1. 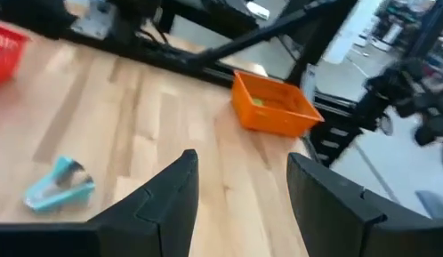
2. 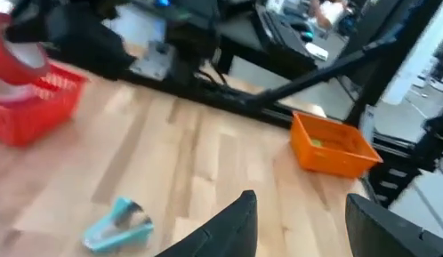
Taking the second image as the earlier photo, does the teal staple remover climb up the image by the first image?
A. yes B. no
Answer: A
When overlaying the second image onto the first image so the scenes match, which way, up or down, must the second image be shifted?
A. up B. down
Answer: A
